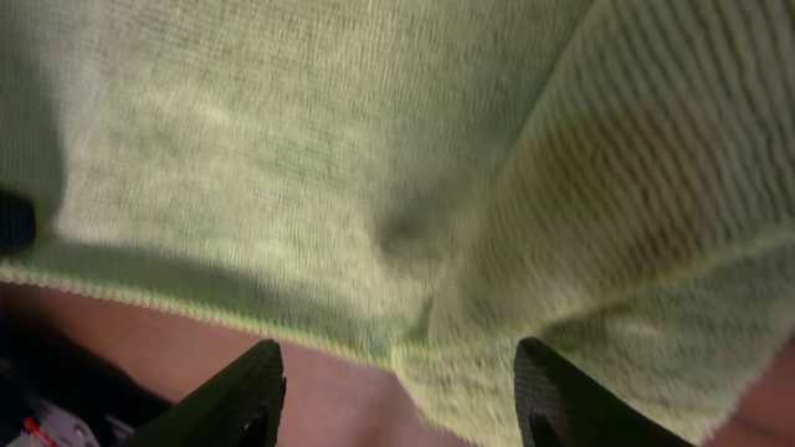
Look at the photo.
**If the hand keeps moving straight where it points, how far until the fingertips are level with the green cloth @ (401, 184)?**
~2.5 centimeters

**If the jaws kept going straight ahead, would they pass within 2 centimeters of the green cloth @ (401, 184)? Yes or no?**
No

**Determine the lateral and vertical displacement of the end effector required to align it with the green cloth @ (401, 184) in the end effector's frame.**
0.2 centimeters right; 3.7 centimeters up

